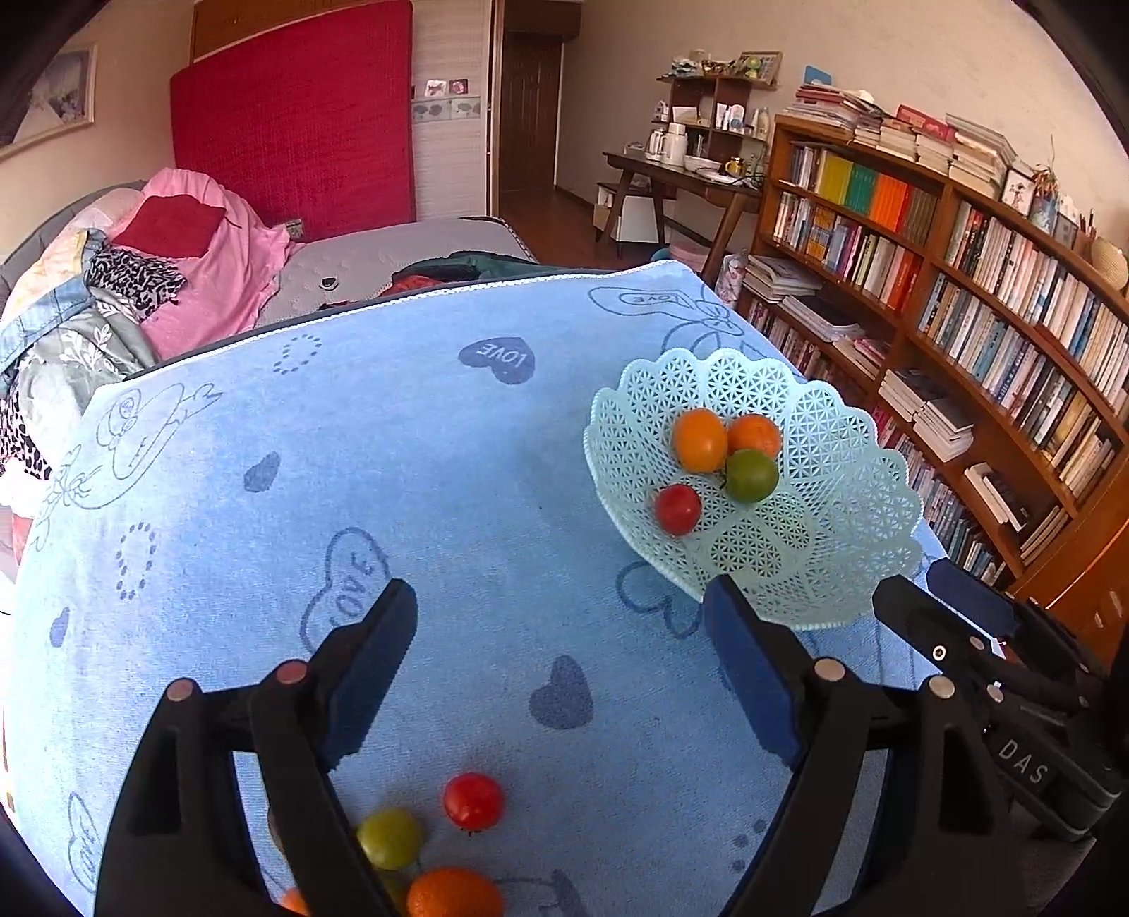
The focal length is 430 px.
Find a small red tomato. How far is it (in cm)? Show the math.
Location: (676, 504)
Edge pixels: (678, 484), (678, 535)
Size in the image = 535 − 484 = 51 px
Actual size ≈ 2.9 cm
Depth = focal length × actual size ÷ size in the image = 430 × 2.9 ÷ 51 = 24.5 cm
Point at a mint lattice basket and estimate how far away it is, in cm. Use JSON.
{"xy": [809, 552], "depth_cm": 24.1}
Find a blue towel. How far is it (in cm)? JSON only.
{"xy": [237, 498], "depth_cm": 24.2}
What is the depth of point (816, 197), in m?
1.174
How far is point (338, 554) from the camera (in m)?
0.229
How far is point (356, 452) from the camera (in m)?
0.282
